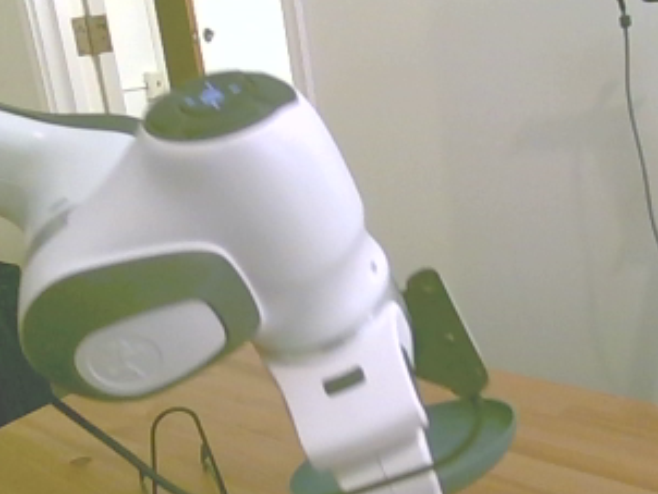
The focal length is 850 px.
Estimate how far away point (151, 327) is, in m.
0.386
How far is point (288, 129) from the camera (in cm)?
38.5
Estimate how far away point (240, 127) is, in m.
0.372
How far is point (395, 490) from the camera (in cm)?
43.1
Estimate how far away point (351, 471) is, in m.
0.430
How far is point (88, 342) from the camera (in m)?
0.383
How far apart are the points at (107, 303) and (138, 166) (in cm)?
6.3
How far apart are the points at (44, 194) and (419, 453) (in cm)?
23.8
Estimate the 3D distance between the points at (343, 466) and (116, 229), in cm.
16.5
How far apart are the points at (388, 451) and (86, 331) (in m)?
0.161
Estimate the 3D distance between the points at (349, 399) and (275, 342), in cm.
4.9
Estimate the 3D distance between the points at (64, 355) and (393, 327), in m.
0.163
